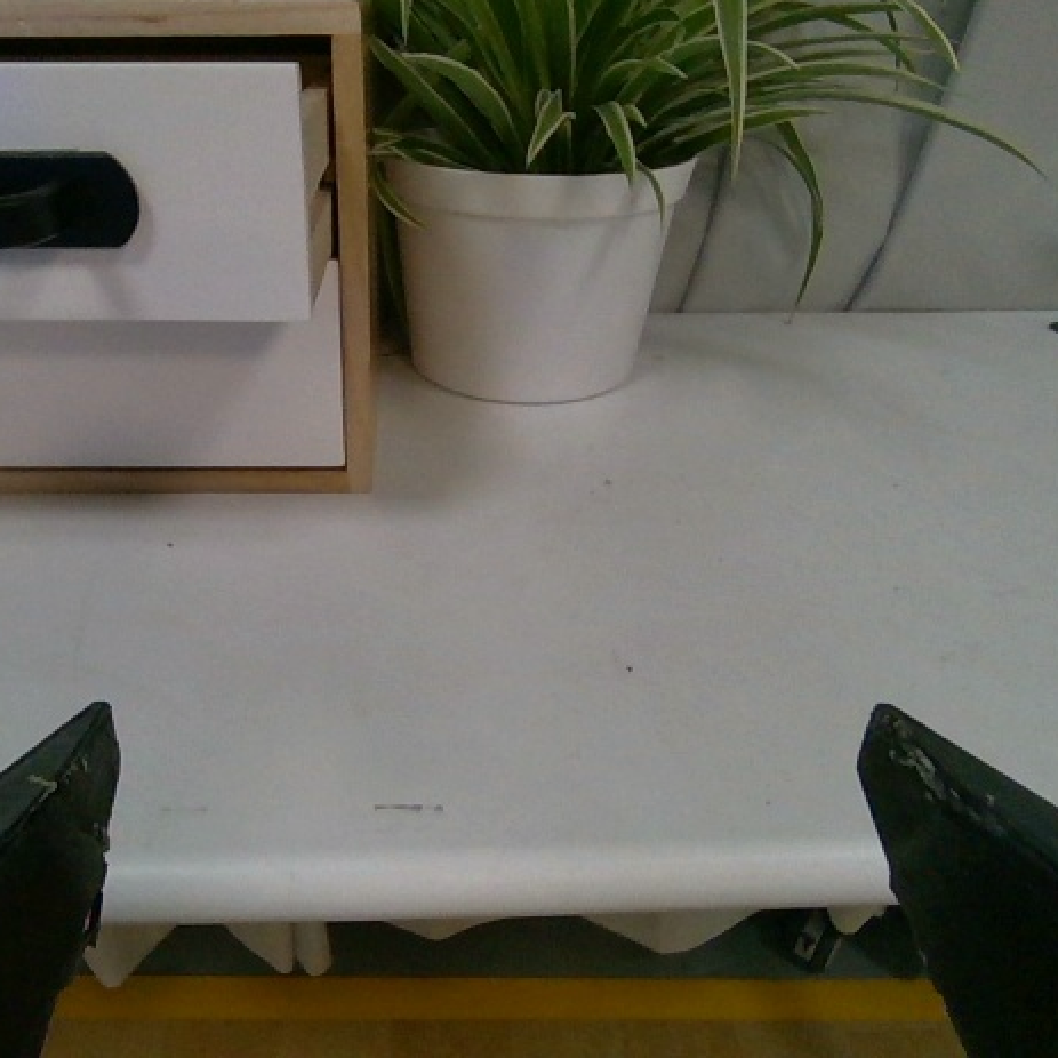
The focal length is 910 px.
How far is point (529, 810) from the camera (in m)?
0.283
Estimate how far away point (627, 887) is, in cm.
26.4
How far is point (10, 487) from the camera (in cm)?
44.8
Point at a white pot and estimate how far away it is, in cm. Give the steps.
Pixel: (529, 268)
Edges: (406, 279), (650, 292)
Size in the image = sqrt((650 - 406)**2 + (292 - 279)**2) = 244 px
True size ~ 14.1 cm
Distance from the camera = focal length * true size / size in the image = 910 * 14.1 / 244 = 52.6 cm
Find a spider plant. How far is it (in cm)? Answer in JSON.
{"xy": [524, 65], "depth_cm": 46.1}
